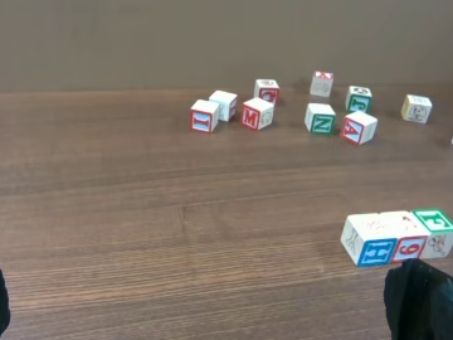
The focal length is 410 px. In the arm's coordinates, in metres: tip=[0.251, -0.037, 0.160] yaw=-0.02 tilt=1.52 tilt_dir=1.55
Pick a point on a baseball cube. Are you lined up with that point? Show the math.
Baseball cube: pixel (257, 108)
Spot straight below the gripper: below the image
Offset right in the image ≈ 0.079 m
Offset up in the image ≈ 0.410 m
Image right, in the arm's axes = (cos(yaw), sin(yaw)) = (cos(-0.02), sin(-0.02)) = (1.000, -0.020)
Image up, in the arm's axes = (-sin(yaw), cos(yaw)) = (0.020, 1.000)
Move = offset right * image right + offset up * image up = 0.079 * (1.000, -0.020) + 0.410 * (0.020, 1.000) = (0.087, 0.408) m
Target = tip + move = (0.251, -0.037) + (0.087, 0.408) = (0.338, 0.371) m
Length of the move = sqrt(0.087^2 + 0.408^2) = 0.417 m
Lined up (within 0.02 m)? 0.417 >= 0.02, so no
